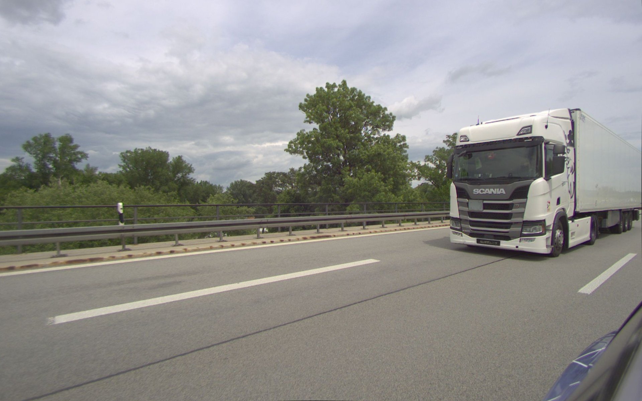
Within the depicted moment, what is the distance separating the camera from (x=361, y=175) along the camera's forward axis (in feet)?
105

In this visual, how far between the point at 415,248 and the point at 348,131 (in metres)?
27.8

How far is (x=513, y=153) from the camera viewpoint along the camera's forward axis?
1031cm

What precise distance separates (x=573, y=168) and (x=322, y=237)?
25.1ft

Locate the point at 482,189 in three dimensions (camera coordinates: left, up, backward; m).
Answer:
(-4.49, 0.17, -9.01)

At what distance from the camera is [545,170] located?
812 cm

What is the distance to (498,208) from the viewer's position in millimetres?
8678

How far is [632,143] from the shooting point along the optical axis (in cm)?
1491

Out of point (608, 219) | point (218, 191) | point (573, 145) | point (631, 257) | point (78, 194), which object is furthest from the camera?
point (218, 191)

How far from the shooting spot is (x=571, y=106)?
9.24 meters

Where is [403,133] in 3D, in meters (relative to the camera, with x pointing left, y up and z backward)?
(-9.67, 6.85, -37.25)

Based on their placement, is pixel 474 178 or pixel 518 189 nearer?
pixel 518 189

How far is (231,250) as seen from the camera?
28.5ft

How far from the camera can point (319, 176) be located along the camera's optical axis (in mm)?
34736

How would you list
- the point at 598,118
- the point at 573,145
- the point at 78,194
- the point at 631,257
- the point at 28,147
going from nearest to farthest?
the point at 631,257 → the point at 573,145 → the point at 598,118 → the point at 78,194 → the point at 28,147

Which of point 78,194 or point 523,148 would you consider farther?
point 78,194

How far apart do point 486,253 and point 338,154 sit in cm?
2752

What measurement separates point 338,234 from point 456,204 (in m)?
4.38

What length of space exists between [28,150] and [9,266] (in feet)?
319

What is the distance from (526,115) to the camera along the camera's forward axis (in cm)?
943

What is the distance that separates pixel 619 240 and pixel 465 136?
719cm

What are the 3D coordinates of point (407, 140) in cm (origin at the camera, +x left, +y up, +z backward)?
(-1047, 622, -3847)

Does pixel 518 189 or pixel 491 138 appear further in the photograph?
pixel 491 138
